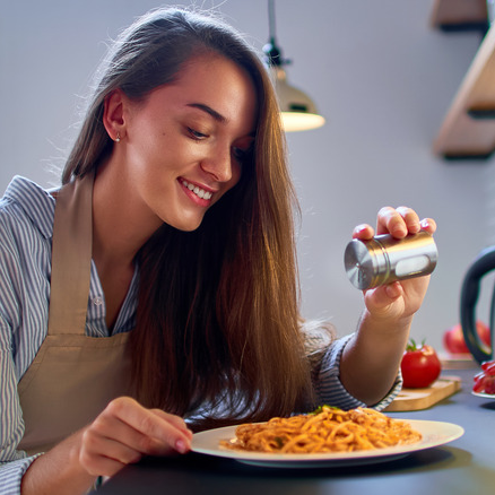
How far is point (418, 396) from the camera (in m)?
1.270
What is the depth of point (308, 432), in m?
0.757
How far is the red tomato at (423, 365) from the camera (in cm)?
139.5
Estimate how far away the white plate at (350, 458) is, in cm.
70.8
